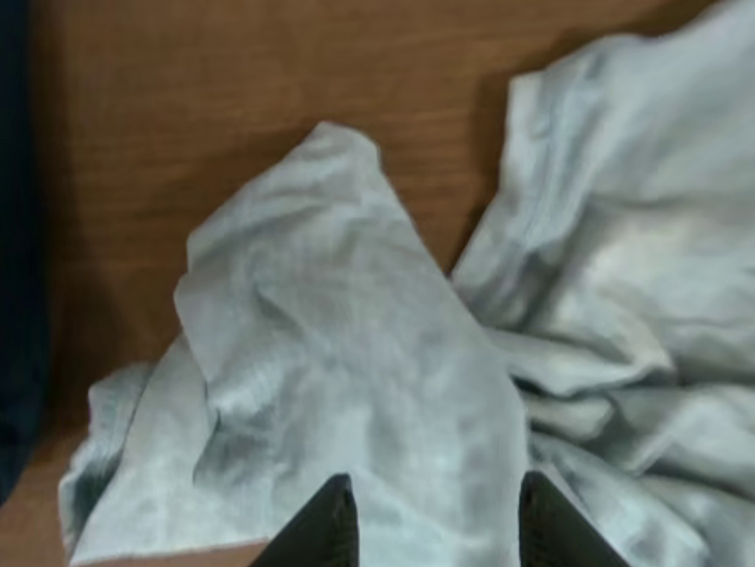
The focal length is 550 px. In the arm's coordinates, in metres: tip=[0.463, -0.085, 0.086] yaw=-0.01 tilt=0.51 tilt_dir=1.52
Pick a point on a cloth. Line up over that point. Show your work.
Cloth: pixel (718, 287)
Where the gripper would land: (434, 442)
Gap right in the picture ~ 0.100 m
Gap up in the picture ~ 0.047 m
Picture right, in the arm's axes = (cos(yaw), sin(yaw)) = (cos(-0.01), sin(-0.01)) = (1.000, -0.010)
Picture up, in the arm's axes = (-sin(yaw), cos(yaw)) = (0.010, 1.000)
Move = gap right * picture right + gap up * picture up = 0.100 * (1.000, -0.010) + 0.047 * (0.010, 1.000) = (0.100, 0.046) m
New position = tip + move = (0.463, -0.085) + (0.100, 0.046) = (0.563, -0.039) m
Distance to move = sqrt(0.100**2 + 0.046**2) = 0.110 m
Lined up before moving (within 0.02 m)? 0.110 >= 0.02, so no
